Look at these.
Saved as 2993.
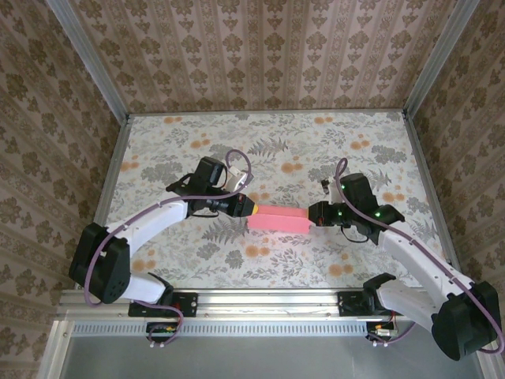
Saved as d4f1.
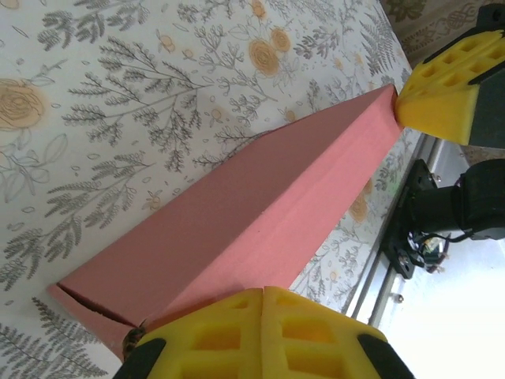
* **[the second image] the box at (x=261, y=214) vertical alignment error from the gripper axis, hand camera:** Up by 2 centimeters
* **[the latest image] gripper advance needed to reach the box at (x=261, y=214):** 2 centimeters
